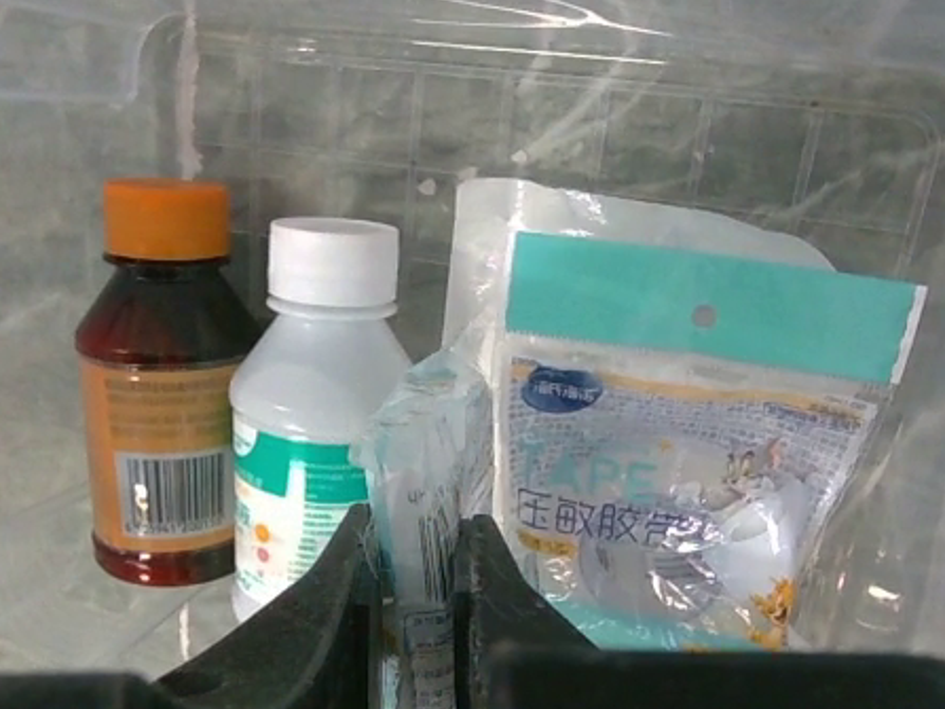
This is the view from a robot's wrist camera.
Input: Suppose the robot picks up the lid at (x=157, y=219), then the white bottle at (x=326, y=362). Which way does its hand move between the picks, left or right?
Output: Right
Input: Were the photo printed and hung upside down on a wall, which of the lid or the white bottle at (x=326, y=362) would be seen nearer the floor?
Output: The lid
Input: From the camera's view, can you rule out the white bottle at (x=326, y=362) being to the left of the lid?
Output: Yes
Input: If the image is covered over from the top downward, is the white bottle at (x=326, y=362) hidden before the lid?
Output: No
